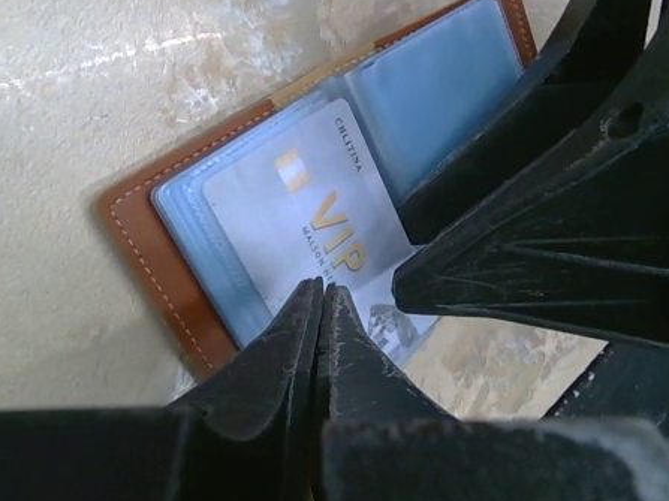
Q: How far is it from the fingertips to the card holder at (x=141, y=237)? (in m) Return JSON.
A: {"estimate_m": 0.048}
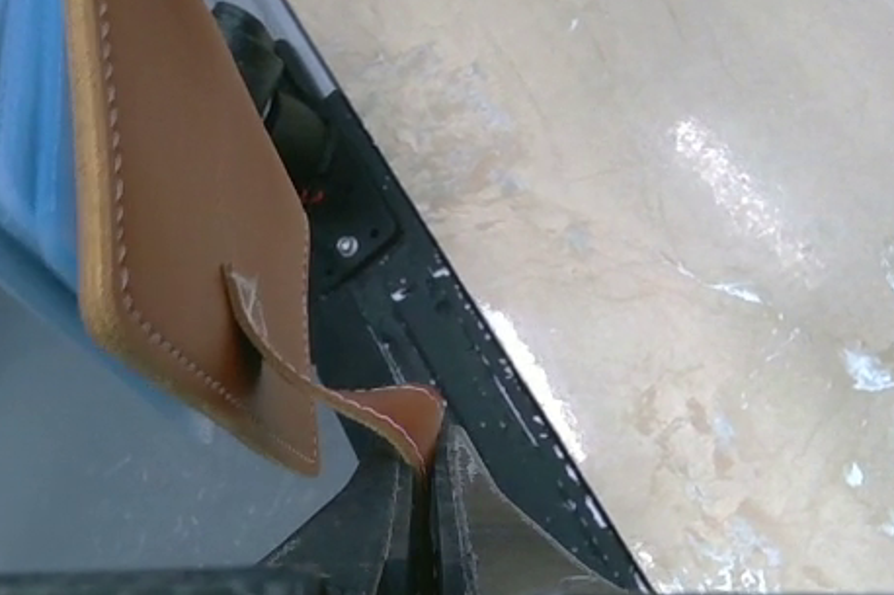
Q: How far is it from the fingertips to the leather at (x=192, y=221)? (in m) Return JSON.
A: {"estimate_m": 0.062}
